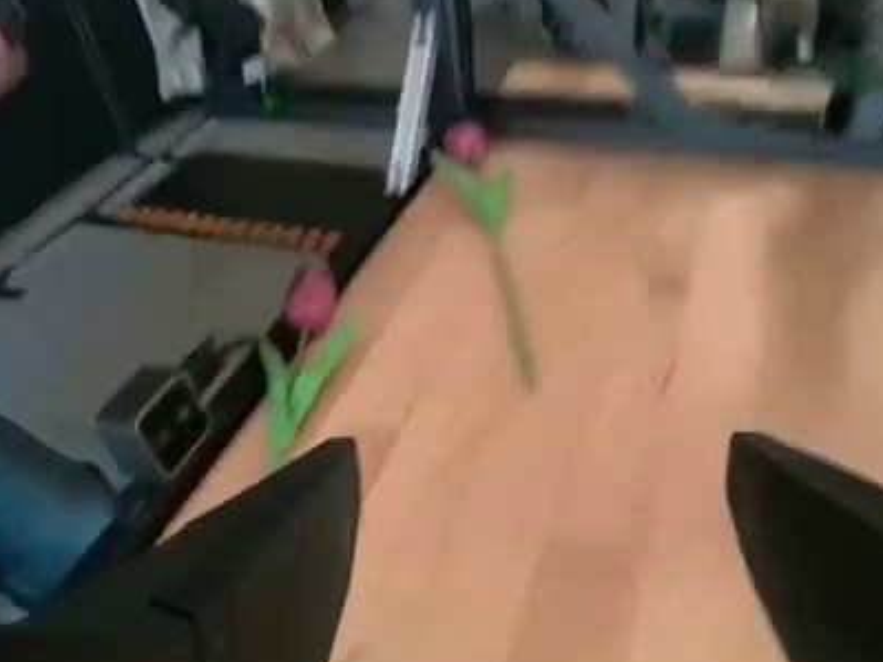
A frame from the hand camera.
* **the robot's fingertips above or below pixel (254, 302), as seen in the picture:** below
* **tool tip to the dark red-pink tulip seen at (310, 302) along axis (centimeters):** 36
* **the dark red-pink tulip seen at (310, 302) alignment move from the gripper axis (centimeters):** 12 to the left and 8 down
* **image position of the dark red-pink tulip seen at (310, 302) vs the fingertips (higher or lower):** higher
